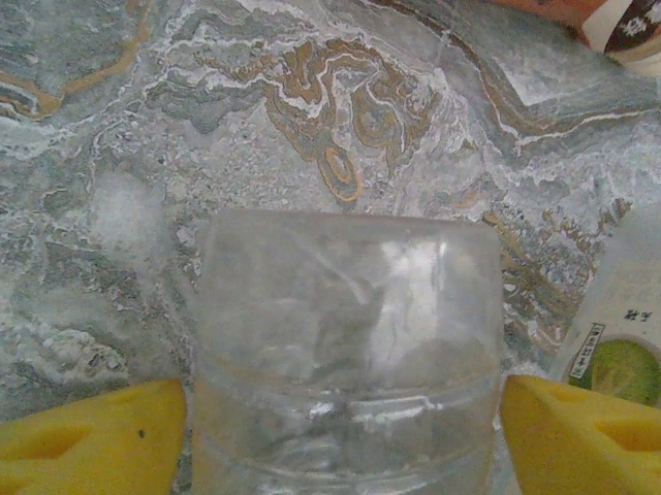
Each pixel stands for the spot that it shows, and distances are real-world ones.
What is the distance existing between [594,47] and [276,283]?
14.3 centimetres

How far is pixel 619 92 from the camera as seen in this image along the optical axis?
6.36 inches

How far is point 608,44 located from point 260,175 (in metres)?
0.13

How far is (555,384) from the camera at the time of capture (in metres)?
0.08

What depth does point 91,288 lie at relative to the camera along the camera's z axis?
0.304 feet

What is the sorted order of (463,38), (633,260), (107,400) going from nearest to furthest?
1. (107,400)
2. (463,38)
3. (633,260)

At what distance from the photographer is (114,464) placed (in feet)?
0.22

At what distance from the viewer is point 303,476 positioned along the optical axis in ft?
0.28

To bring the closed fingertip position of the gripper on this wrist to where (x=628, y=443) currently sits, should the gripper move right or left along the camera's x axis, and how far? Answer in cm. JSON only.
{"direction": "right", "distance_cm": 5.0}

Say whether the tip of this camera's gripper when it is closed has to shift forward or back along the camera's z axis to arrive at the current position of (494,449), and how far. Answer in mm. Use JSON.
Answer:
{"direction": "forward", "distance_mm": 39}

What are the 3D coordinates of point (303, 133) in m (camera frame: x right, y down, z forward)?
(-0.009, -0.032, 0.113)

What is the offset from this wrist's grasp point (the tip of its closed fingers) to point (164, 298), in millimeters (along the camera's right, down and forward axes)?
(-43, -23, 5)

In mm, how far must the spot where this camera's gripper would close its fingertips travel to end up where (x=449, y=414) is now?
26

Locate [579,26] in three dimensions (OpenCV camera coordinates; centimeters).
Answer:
(8.0, -7.2, 13.1)

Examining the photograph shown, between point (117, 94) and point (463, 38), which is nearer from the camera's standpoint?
point (117, 94)

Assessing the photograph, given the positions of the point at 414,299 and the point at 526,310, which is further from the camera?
the point at 526,310

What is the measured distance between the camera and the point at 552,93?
14.8 cm

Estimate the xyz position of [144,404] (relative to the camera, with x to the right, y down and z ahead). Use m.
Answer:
(-0.037, 0.030, 0.077)

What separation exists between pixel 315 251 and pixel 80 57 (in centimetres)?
7.1

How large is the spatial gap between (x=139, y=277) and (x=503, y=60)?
135 millimetres

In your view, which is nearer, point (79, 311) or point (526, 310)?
point (79, 311)

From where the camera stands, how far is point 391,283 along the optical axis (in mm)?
93

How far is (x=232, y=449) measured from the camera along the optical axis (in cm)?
9.0

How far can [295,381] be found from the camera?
0.09 meters

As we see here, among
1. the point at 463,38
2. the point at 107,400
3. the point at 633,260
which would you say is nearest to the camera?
the point at 107,400

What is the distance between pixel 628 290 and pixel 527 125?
7.9cm
